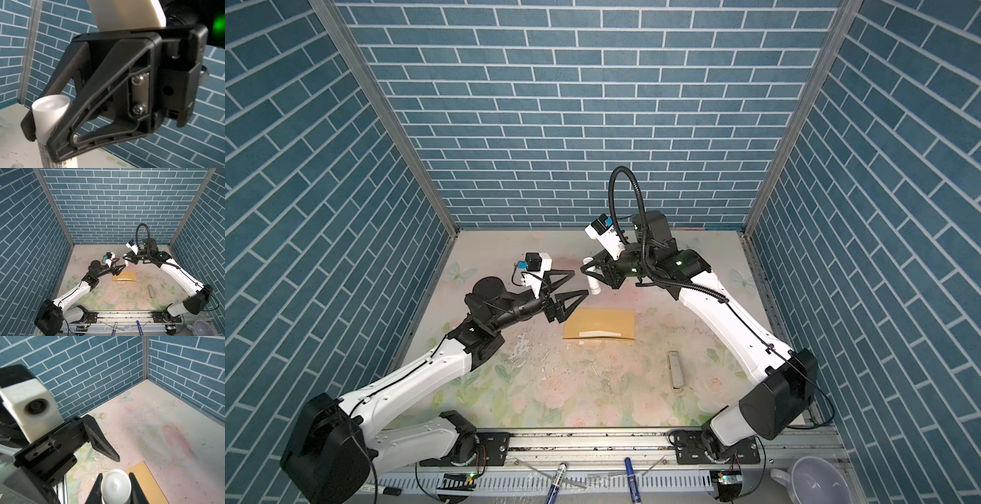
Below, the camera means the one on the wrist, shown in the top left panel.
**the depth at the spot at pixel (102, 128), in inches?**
Looks like 4.6 inches.

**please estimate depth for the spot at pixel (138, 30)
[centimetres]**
I'd estimate 13.6 centimetres.

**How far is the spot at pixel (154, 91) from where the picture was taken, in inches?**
Maybe 5.1 inches.

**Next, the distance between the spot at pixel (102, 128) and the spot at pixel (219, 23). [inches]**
Just about 6.2 inches.

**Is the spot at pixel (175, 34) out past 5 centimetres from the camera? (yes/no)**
Yes

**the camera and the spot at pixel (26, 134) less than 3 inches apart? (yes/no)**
No

